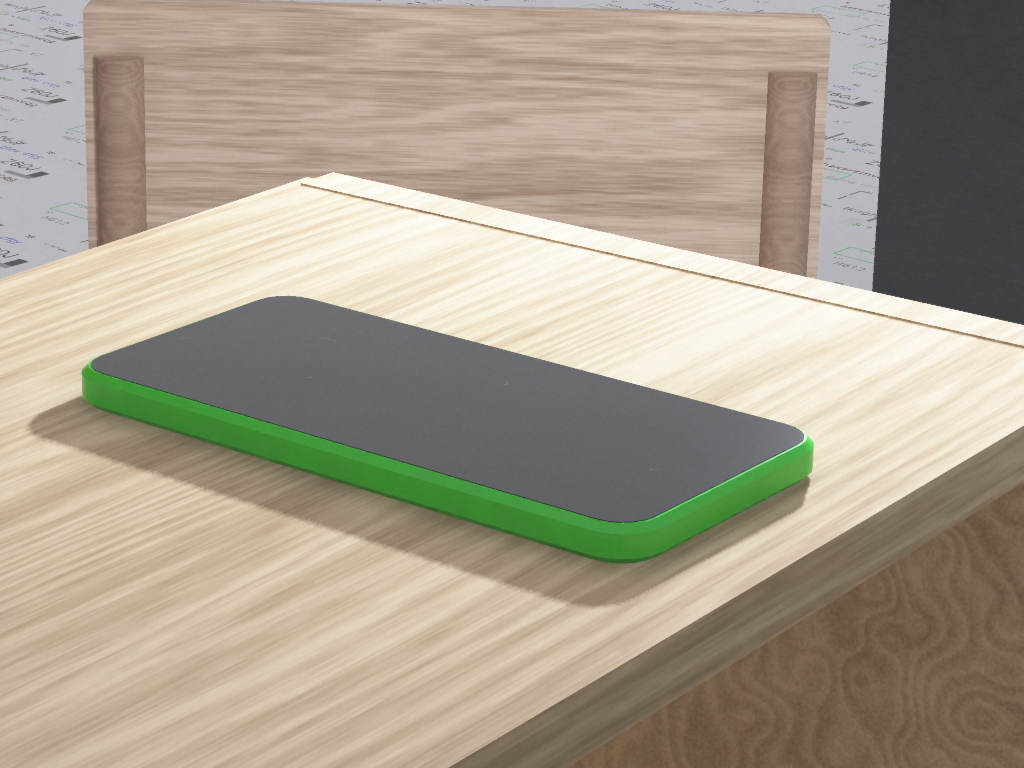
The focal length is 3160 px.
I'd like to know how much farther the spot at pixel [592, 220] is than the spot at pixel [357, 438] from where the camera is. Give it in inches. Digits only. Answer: 46.6
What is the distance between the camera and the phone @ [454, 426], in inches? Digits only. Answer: 25.0
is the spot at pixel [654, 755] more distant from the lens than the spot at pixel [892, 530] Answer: yes
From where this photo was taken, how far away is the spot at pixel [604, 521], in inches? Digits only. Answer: 23.2
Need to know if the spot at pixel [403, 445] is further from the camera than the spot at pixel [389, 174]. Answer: no
